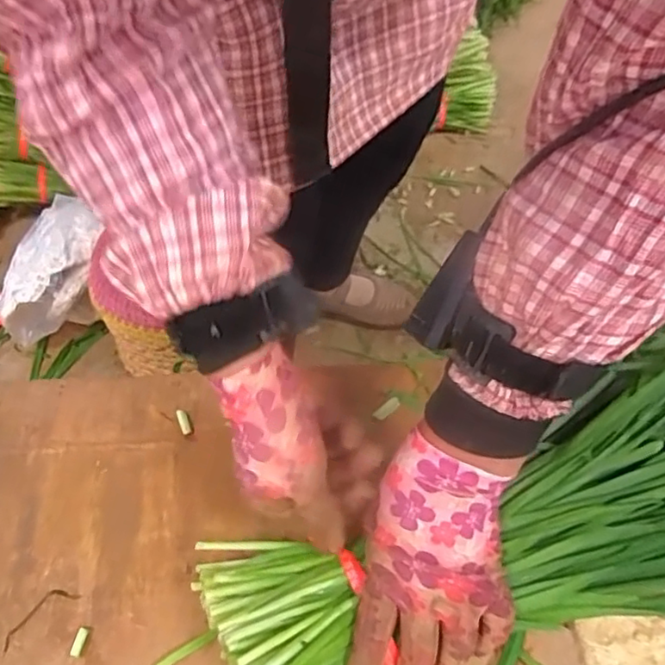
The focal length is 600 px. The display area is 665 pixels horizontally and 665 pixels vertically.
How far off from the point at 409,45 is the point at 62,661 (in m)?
0.57

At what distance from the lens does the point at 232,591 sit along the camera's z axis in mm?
362

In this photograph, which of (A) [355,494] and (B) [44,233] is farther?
(B) [44,233]

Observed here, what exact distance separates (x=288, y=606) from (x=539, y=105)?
0.30 meters

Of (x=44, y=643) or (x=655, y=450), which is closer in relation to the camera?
(x=44, y=643)

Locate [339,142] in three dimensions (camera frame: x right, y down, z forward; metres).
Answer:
(0.001, -0.159, 0.554)

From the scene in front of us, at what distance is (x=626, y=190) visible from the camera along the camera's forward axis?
0.26 m

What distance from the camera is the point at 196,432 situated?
0.49 metres

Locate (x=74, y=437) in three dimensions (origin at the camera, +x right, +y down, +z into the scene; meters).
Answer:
(-0.223, 0.090, 0.481)

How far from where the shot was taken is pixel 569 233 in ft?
0.91

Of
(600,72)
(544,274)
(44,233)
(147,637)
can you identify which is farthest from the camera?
(44,233)

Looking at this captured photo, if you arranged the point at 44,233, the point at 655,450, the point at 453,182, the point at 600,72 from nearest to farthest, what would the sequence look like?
the point at 600,72 < the point at 655,450 < the point at 44,233 < the point at 453,182

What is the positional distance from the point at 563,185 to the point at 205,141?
0.17 meters

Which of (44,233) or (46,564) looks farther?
(44,233)

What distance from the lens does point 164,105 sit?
294 millimetres

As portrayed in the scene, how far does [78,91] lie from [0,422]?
1.080ft

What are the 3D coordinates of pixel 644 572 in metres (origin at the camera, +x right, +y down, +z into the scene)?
(0.204, 0.162, 0.413)

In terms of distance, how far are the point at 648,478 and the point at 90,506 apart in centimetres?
40.3

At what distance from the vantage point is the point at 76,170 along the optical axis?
1.012 feet

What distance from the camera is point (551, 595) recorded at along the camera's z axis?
0.40m

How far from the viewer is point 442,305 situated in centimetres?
36.5

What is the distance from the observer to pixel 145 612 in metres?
0.40

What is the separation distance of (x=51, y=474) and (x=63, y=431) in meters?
0.04
